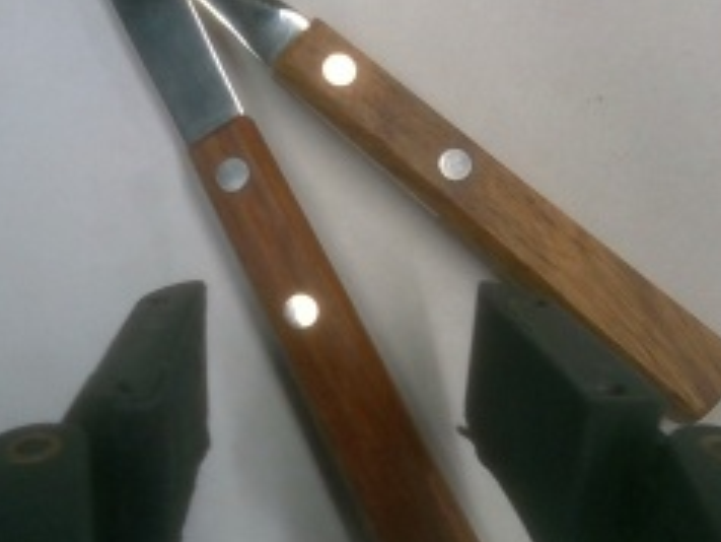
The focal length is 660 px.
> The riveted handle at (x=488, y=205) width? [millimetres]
~14mm
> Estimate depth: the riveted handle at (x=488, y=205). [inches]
~4.6in
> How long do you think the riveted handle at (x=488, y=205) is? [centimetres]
~9.8cm
